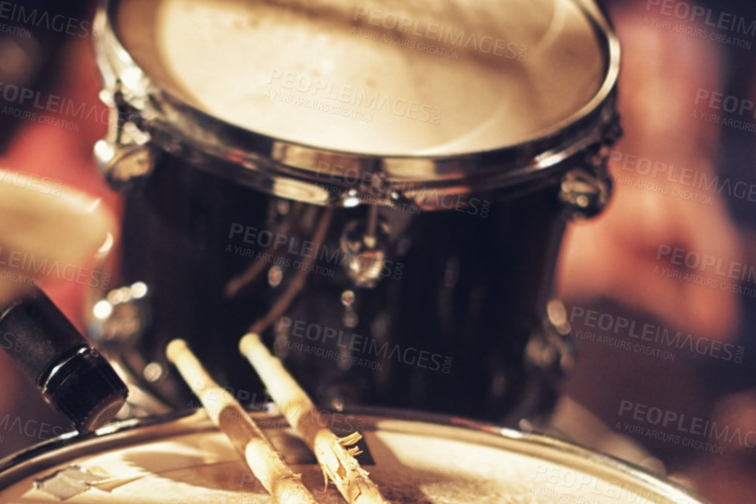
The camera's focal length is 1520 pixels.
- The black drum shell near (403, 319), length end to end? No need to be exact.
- Roughly 11 inches.
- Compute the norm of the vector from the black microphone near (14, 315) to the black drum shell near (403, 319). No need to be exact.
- Roughly 12 inches.
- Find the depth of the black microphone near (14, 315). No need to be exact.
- Roughly 27 inches.
